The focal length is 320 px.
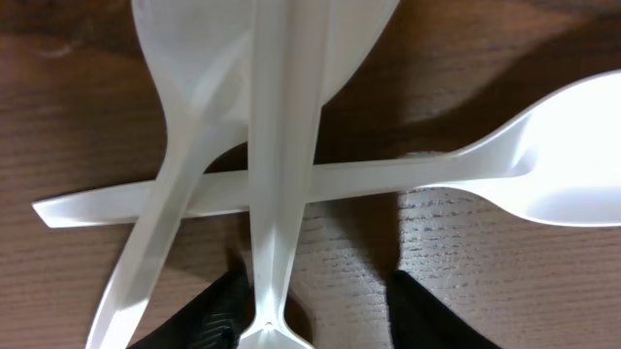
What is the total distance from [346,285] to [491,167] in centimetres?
5.5

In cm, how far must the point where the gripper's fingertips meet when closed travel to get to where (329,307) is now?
1.5

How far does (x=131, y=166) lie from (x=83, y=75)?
0.069 ft

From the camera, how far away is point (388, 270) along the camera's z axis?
95 millimetres

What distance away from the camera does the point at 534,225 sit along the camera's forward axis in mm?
88

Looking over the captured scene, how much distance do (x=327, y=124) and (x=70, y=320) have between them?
106 millimetres

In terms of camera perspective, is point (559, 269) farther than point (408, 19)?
Yes

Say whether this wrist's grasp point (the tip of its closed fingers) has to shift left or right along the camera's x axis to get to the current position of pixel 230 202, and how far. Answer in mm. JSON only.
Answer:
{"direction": "left", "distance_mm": 18}

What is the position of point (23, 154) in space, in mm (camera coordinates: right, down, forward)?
(-65, -5, 70)

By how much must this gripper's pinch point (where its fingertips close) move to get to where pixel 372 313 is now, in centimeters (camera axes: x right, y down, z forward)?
(2.1, 1.3, 1.1)

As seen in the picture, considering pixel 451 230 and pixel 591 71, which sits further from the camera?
pixel 451 230

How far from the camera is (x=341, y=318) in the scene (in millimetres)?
107

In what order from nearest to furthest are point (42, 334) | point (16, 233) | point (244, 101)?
1. point (244, 101)
2. point (16, 233)
3. point (42, 334)

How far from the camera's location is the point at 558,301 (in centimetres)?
10.8

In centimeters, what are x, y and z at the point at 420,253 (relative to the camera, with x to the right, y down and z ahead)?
(3.2, 2.3, 9.2)

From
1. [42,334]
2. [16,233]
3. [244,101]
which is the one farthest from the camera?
[42,334]

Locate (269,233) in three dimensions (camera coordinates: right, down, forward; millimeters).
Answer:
(-10, 13, 72)

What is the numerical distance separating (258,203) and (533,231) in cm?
7.9

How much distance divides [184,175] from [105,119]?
0.83 inches

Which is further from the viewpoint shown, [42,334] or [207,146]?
[42,334]

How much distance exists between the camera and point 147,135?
0.226 ft

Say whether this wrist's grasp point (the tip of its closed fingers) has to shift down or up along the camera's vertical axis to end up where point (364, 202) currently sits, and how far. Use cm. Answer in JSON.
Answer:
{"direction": "up", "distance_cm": 2.7}

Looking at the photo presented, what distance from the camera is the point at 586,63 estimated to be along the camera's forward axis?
64mm

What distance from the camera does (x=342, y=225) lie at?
0.085 meters

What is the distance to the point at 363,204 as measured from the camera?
8.1cm

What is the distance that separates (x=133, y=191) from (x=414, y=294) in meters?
0.071

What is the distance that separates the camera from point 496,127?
2.79 inches
